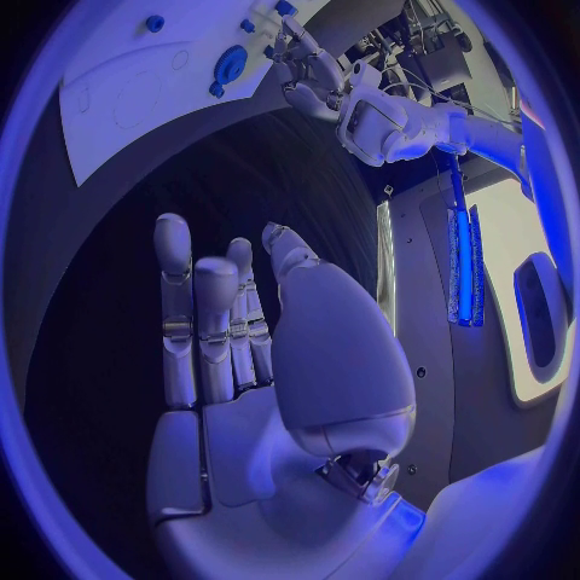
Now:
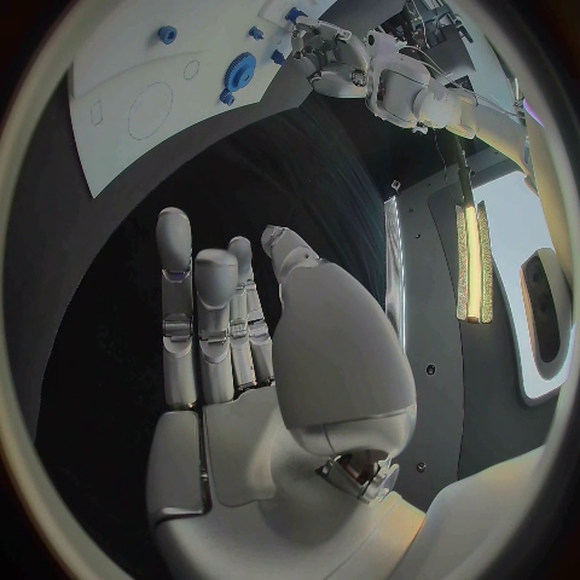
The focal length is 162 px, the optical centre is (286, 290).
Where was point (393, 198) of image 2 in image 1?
[385, 203]
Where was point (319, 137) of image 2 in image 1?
[313, 138]
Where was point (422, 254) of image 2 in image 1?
[413, 258]
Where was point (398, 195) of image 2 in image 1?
[390, 199]
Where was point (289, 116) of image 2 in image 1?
[284, 116]
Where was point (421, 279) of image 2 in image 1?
[411, 283]
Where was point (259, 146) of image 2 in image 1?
[252, 144]
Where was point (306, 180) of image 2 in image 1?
[298, 180]
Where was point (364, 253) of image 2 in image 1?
[355, 255]
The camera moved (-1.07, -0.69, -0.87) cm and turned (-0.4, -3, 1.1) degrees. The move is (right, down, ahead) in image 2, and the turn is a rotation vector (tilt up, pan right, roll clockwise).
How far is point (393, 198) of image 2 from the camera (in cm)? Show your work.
Match in image 1: (385, 203)
Lens distortion: too large to triangulate
Depth by eye ≈ 275.6 cm
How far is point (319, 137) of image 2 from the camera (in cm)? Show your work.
Match in image 1: (313, 138)
Lens distortion: too large to triangulate
Depth by eye ≈ 140.9 cm
